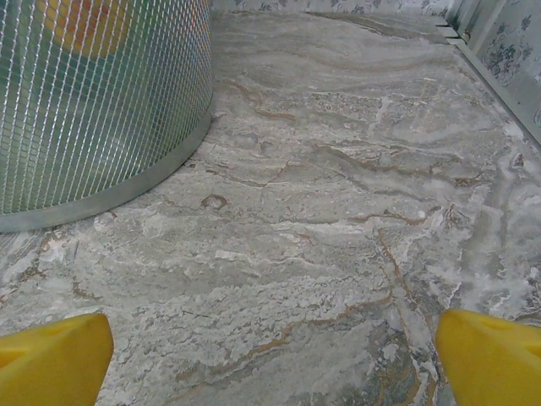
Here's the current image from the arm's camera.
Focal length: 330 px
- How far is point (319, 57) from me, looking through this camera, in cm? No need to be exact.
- 30 cm
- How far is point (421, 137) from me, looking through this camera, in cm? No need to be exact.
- 24 cm
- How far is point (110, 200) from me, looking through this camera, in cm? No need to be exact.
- 17 cm
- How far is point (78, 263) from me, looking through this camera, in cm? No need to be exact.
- 17 cm
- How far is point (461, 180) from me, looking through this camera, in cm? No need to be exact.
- 22 cm
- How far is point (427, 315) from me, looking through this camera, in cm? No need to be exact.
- 16 cm
